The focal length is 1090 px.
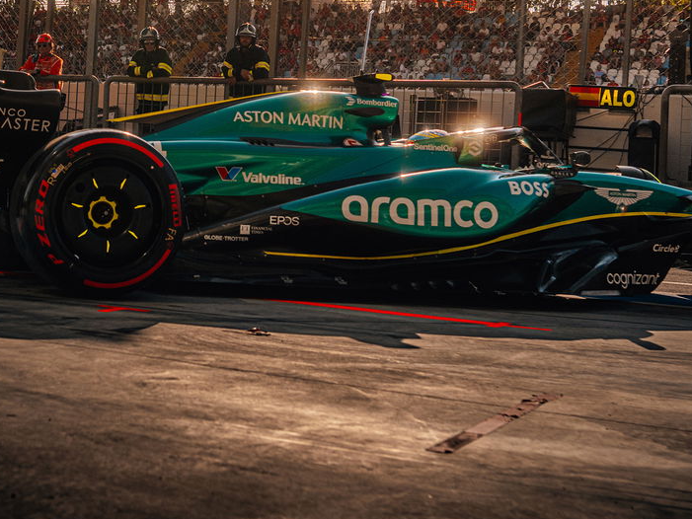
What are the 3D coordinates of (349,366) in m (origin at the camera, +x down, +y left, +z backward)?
(0.42, -0.02, -4.26)

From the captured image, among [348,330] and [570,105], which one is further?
[570,105]

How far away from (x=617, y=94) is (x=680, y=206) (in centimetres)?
783

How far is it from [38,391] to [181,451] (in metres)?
0.83

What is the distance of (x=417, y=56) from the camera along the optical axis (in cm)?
1739

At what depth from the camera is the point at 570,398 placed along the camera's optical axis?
153 inches

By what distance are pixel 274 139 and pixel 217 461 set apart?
427 cm

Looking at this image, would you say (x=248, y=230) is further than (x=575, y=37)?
No

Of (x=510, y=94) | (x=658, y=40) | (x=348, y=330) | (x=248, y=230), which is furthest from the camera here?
(x=658, y=40)

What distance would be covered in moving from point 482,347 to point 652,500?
2.22m

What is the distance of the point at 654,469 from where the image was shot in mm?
2980

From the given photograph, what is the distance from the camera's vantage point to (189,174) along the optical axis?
6.57m

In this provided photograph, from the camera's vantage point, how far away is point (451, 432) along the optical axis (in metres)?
3.27

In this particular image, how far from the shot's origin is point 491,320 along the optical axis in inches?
236

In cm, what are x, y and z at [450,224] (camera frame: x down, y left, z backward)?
(-21, -63, -661)

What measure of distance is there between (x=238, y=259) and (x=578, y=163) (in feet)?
7.69

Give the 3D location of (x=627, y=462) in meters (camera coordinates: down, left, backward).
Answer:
(0.57, -0.79, -3.03)

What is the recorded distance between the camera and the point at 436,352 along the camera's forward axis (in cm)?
469

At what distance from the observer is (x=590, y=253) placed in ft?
22.0

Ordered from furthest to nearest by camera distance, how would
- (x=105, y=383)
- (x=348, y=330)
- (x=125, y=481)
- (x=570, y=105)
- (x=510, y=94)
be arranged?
1. (x=570, y=105)
2. (x=510, y=94)
3. (x=348, y=330)
4. (x=105, y=383)
5. (x=125, y=481)

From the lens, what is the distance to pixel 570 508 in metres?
2.60

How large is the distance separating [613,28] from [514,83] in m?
5.87

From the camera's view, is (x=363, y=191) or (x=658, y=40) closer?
(x=363, y=191)
